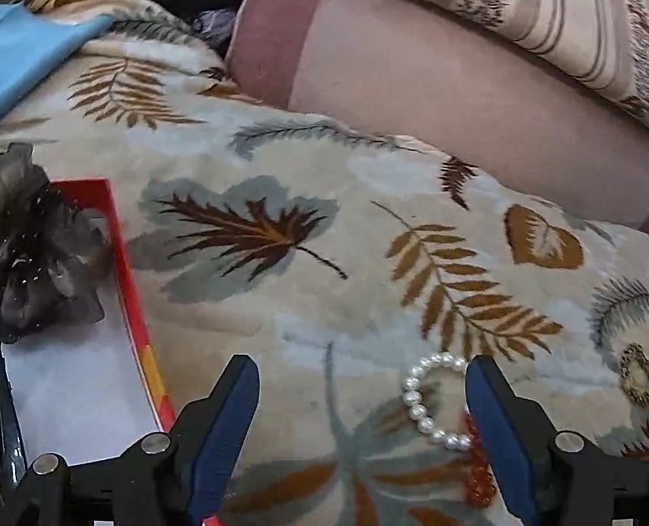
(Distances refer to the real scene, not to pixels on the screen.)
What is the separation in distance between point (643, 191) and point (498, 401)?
2.179ft

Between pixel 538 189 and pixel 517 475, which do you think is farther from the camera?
pixel 538 189

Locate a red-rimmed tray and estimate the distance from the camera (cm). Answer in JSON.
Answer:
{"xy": [77, 387], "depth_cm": 15.2}

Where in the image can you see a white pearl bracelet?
(433, 399)

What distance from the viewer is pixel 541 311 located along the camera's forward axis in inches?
11.96

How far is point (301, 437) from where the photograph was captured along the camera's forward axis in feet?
0.59

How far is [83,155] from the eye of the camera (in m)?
0.27

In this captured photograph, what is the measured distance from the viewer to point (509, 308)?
295mm

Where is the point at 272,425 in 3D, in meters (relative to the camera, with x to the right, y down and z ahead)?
(-0.026, 0.077, 0.180)

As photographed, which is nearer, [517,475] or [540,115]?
[517,475]

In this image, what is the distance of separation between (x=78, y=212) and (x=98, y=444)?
0.400ft

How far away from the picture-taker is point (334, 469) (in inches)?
6.78

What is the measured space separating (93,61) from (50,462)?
0.45 meters

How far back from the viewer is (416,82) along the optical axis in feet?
1.52

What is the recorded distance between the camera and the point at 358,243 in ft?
0.98

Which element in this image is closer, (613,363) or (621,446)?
(621,446)

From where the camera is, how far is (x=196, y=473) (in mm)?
71

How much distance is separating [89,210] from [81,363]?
99mm

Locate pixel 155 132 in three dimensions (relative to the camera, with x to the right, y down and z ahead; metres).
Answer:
(-0.152, -0.115, 0.324)
